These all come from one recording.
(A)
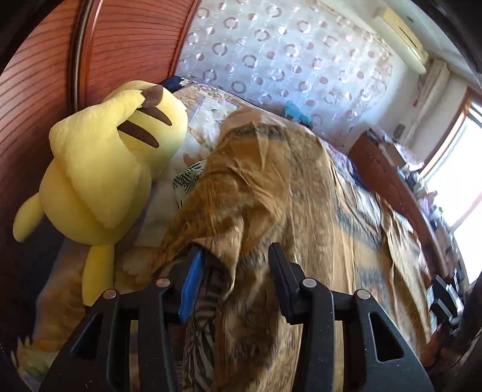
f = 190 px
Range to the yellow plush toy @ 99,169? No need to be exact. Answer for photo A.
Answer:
About 20 cm.
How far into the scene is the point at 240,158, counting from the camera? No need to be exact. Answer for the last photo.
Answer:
About 20 cm.
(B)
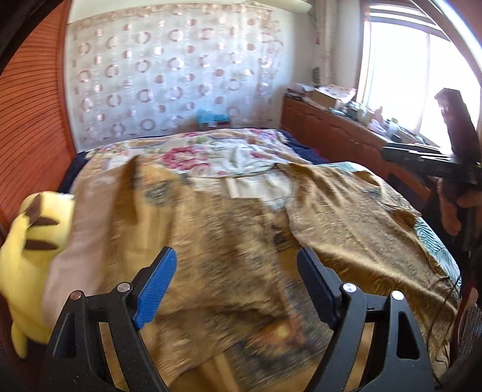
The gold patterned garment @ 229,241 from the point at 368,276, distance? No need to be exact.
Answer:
About 18 cm.
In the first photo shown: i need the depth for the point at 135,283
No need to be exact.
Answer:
About 30 cm.
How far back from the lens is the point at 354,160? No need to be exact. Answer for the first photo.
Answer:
About 189 cm.
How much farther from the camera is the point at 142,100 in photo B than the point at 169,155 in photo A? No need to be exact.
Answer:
105 cm.
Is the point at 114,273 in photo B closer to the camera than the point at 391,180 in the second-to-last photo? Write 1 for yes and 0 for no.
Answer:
1
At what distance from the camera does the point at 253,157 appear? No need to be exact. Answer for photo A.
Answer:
About 20 cm.
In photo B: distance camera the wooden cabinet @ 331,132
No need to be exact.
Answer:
About 146 cm.
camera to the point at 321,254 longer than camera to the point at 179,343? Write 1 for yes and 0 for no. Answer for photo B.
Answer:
1
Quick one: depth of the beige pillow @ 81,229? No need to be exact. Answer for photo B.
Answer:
About 17 cm.
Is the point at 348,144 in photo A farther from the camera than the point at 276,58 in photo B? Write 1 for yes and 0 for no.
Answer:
1
